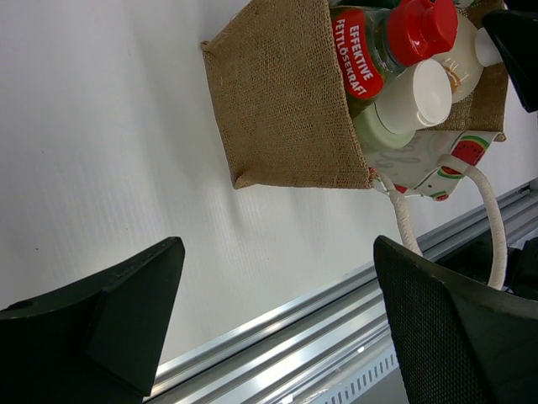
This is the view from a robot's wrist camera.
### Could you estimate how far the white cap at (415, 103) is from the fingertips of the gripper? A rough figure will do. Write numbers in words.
six inches

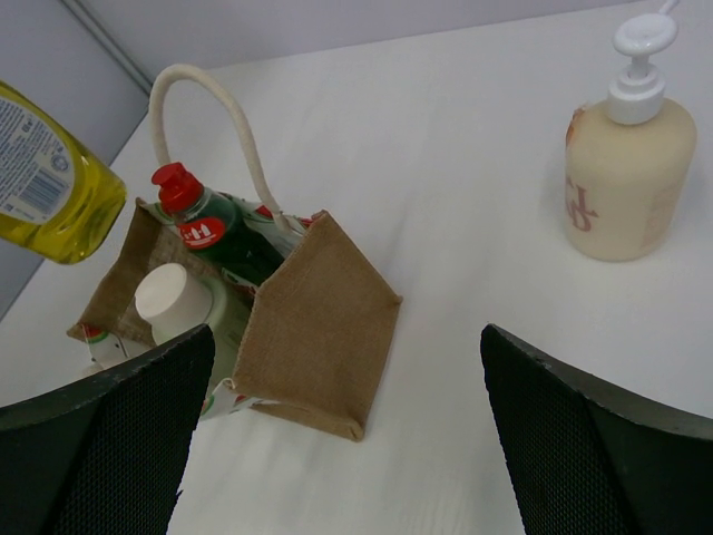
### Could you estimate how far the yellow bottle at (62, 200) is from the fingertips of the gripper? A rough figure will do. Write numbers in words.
ten inches

